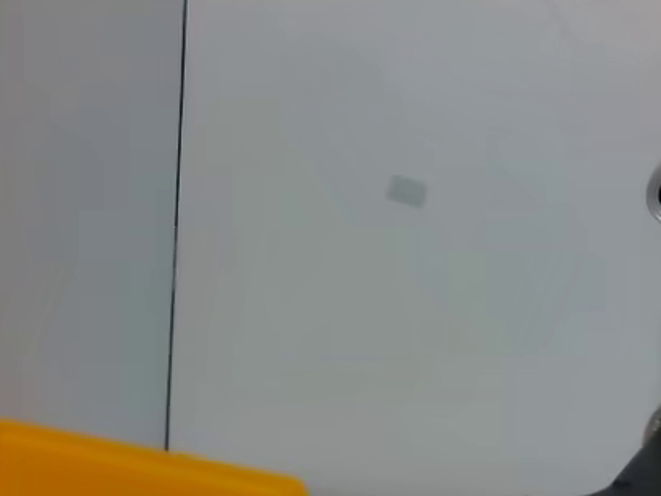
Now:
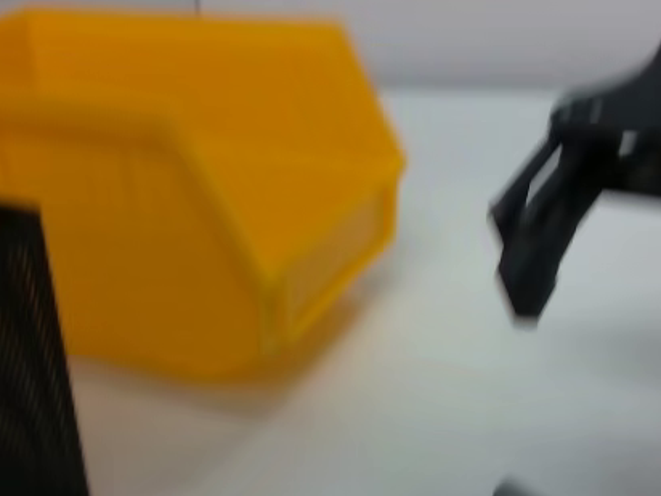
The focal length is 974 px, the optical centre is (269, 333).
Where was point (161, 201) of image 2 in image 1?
out of view
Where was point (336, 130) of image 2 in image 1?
out of view
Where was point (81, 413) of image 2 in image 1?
out of view
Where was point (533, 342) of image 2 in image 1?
out of view
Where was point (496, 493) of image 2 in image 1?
out of view
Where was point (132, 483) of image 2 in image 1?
out of view
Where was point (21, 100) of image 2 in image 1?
out of view
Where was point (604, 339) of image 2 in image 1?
out of view
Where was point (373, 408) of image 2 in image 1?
out of view
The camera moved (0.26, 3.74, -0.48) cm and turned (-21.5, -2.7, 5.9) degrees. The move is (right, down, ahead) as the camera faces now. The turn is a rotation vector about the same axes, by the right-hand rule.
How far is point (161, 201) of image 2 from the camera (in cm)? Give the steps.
Same point in image 1: out of view, so can't triangulate
Depth by eye ≈ 36.9 cm
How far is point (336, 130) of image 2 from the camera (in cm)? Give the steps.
Same point in image 1: out of view, so can't triangulate
Depth by eye ≈ 46.3 cm
